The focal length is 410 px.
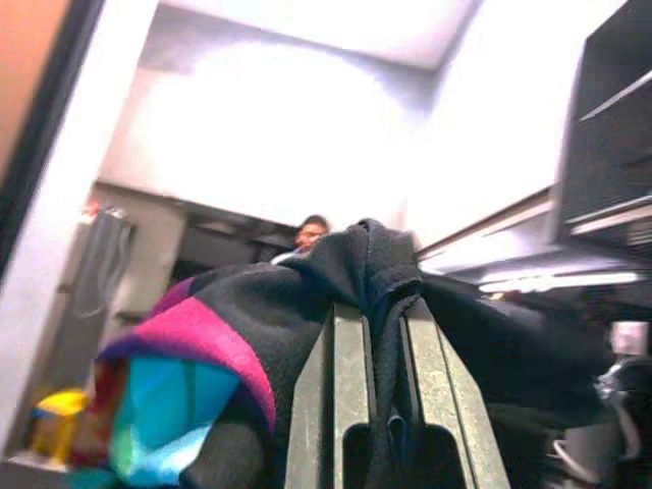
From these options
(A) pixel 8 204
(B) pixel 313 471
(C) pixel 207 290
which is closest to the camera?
(B) pixel 313 471

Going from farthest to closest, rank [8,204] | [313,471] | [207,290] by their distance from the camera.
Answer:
[8,204], [207,290], [313,471]

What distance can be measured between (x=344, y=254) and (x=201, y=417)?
4.9 cm

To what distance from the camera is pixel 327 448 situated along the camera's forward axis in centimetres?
6.6

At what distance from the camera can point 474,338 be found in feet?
0.380

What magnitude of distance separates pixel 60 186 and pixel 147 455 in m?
1.072

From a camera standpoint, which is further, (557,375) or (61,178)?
(61,178)

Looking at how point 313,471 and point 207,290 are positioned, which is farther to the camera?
point 207,290

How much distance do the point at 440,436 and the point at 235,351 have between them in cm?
4.0

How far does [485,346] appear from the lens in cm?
11.6

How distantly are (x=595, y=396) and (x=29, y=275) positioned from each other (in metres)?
1.059

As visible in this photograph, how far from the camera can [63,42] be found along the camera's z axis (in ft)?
2.768

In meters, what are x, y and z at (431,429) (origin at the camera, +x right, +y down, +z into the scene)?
(0.017, 0.031, 0.067)

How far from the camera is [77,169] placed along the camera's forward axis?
3.316ft

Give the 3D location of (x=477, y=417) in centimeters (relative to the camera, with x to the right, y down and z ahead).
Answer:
(2.5, 3.0, 6.9)

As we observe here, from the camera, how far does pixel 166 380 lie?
8.4cm

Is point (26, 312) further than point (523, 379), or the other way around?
point (26, 312)

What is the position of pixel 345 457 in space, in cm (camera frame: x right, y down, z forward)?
(0.3, 3.7, 6.9)

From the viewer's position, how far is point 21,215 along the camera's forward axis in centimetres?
84.8

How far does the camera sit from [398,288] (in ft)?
0.307

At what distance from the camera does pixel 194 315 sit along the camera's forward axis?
91mm

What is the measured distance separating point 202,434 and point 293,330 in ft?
0.092

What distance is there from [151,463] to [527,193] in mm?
1179
